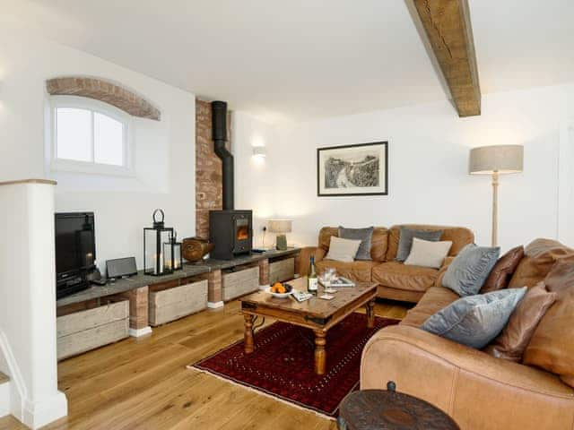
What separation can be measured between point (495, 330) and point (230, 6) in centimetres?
251

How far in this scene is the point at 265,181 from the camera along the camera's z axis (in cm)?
560

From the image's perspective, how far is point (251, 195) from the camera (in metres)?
5.30

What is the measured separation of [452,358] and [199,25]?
273 centimetres

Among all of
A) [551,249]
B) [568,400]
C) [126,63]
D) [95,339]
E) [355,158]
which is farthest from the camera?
[355,158]

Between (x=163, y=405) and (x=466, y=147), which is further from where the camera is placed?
(x=466, y=147)

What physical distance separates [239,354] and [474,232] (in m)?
3.34

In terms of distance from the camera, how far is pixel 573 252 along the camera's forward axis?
2.15 m

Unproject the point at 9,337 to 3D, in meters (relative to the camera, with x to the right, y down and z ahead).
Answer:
(-1.61, 0.71, 1.98)

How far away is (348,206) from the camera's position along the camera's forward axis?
5.26 m

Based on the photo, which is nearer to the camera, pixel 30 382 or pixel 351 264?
pixel 30 382

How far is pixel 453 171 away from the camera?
4496mm

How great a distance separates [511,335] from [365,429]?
33.1 inches

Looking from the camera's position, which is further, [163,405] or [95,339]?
[95,339]

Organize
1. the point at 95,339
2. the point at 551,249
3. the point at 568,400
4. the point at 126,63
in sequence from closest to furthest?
the point at 568,400 < the point at 551,249 < the point at 95,339 < the point at 126,63

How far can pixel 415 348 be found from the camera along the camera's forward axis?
1.39 meters

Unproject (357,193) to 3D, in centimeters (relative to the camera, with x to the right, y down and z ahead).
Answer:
(107, -33, 517)

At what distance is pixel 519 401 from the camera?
1220 mm

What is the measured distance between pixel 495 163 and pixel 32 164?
442cm

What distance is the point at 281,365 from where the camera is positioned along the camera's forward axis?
2.48m

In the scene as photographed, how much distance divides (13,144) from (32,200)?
1.20 m

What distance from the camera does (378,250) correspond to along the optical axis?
4.59m

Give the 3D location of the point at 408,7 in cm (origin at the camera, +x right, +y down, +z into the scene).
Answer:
(84, -144, 238)
